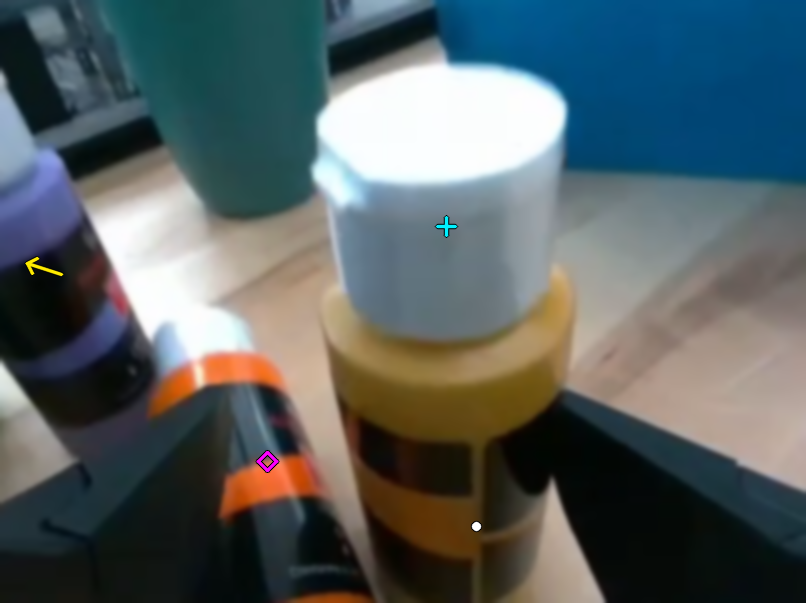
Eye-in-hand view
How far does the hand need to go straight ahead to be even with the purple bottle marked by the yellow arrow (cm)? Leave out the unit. 2.5
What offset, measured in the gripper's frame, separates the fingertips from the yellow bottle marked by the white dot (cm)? 1.3 to the right / 1.0 down / 1.9 back
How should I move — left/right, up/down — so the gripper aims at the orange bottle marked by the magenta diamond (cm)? 2.3 to the left / 1.3 down
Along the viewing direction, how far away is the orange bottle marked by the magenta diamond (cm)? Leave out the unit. 11.7
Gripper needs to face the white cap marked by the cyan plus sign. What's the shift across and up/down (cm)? 0.2 to the right / 4.1 up
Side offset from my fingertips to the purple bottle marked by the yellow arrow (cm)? 7.4 to the left
